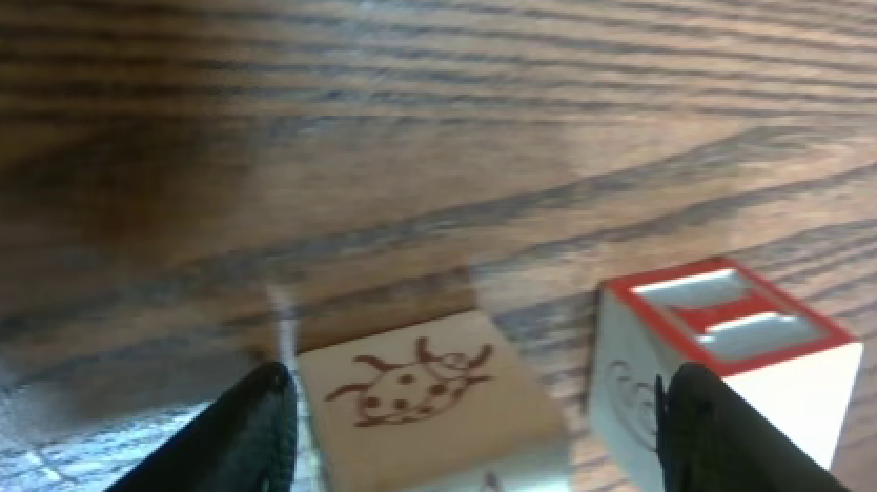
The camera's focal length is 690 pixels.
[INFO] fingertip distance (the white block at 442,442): 0.5 inches
